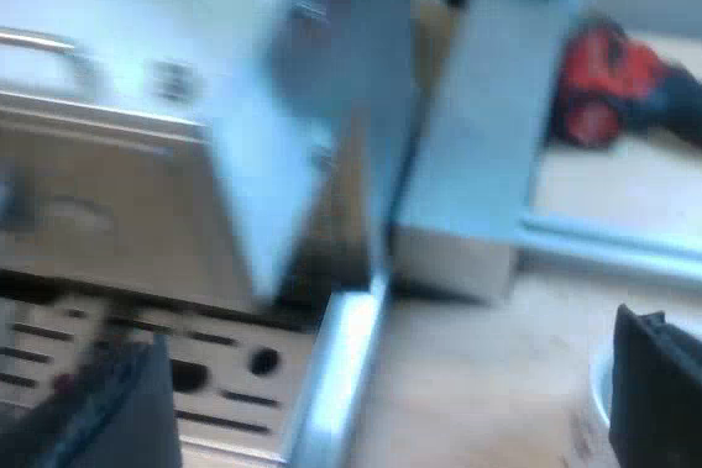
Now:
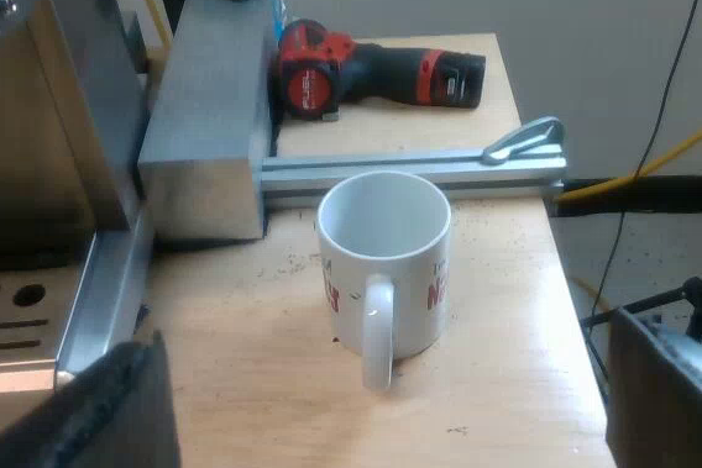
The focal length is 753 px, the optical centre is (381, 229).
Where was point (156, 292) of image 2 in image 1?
[381, 349]
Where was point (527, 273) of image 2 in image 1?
out of view
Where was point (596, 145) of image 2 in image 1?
out of view
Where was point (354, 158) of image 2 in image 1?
[627, 235]
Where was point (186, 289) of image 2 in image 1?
[412, 355]
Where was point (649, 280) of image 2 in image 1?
out of view
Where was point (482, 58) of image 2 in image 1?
out of view
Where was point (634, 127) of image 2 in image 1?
out of view
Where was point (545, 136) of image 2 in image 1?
out of view
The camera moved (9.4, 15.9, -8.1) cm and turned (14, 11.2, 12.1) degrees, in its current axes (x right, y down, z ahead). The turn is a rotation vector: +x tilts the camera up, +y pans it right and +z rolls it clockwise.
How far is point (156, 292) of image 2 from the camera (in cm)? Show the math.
Match in image 1: (381, 349)
Lens distortion: small
Corrected for the turn = (381, 349) rotated by (-14, -11.2, -12.1) degrees = (275, 566)
Disparity in y = 566 - 292 = 274 px
Pixels from centre = 566 - 229 = 337 px
Depth = (focal length * move down - pixels from centre * move ahead) / disparity = (753 * 15.9 - 337 * (-8.1)) / 274 = (11972.7 - (-2729.7)) / 274 = 14702.4 / 274 = 53.7 cm
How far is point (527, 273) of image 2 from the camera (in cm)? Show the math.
Match in image 1: out of view, so can't triangulate
Estimated depth: about 53.6 cm
